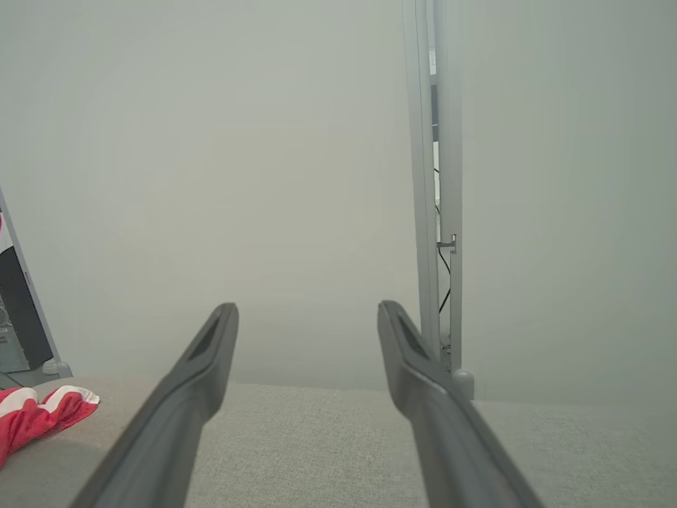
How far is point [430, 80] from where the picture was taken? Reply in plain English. It's 57 cm away.
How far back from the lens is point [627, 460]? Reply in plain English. The camera is 28 cm from point [627, 460].
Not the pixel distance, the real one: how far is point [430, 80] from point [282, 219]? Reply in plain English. About 33 cm, straight-line.
